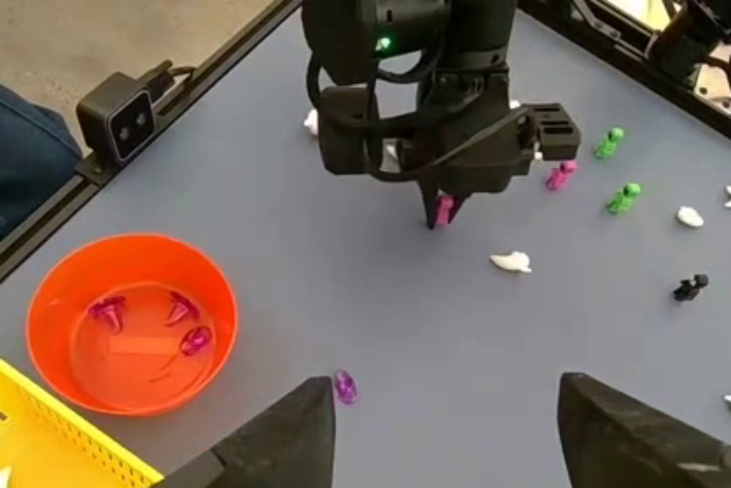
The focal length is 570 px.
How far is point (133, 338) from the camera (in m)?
0.377
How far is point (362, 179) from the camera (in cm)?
48.3
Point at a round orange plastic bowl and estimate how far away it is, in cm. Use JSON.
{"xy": [114, 355], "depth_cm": 36.9}
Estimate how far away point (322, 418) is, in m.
0.091
